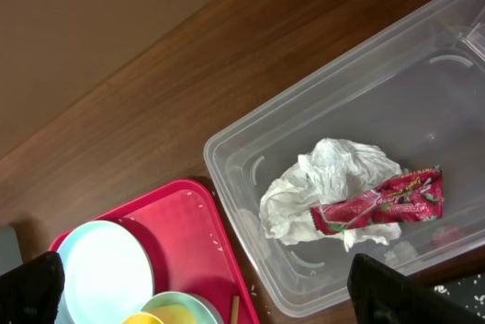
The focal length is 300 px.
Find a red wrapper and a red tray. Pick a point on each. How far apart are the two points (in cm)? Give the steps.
Red wrapper: at (405, 200), depth ~ 29.6 cm
Red tray: at (170, 218), depth ~ 42.0 cm
Offset in the image plane ~ 25.3 cm
Depth offset = 42.0 - 29.6 = 12.4 cm
Straight-line distance = sqrt(offset in the image plane**2 + depth offset**2) = sqrt(25.3**2 + 12.4**2) = 28.2 cm
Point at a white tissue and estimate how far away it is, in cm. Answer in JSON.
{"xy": [346, 167], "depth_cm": 32.2}
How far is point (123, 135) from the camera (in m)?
0.482
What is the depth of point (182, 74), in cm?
46.4
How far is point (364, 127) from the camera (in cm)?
35.2
